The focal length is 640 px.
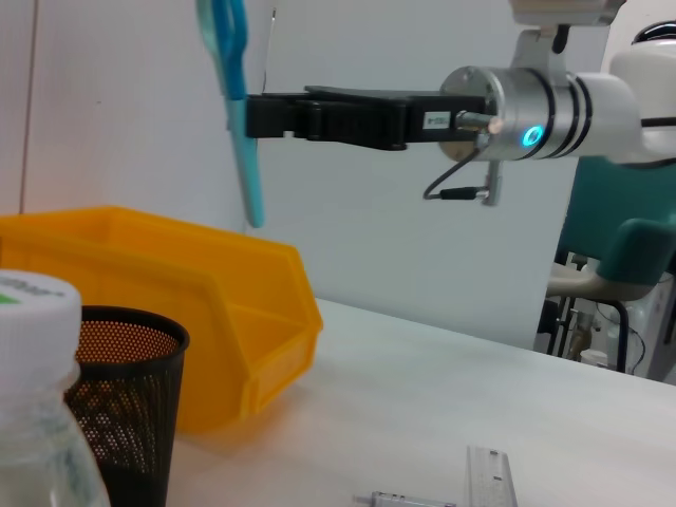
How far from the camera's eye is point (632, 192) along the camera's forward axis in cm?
162.7

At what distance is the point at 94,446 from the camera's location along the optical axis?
0.301 m

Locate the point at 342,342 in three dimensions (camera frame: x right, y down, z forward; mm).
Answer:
(13, 95, 699)

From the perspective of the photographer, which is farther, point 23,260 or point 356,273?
point 356,273

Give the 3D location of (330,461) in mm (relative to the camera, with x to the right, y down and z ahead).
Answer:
(-1, 143, 449)

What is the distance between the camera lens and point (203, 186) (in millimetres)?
760

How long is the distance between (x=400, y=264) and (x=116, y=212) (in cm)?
38.6

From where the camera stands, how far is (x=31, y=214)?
1.623ft

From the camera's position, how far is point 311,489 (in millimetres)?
409

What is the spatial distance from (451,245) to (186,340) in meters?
0.534

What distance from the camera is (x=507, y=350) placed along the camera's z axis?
766 millimetres

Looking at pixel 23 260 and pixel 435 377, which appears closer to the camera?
pixel 23 260

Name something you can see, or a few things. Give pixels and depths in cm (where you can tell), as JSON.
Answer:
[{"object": "scissors", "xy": [235, 100]}, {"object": "pen holder", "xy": [114, 406], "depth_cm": 29.9}]

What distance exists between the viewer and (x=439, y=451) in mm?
487

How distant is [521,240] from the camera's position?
79.0 cm

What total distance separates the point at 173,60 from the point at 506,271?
0.458 m

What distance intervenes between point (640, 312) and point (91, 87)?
176.6 centimetres

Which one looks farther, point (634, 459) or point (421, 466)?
point (634, 459)
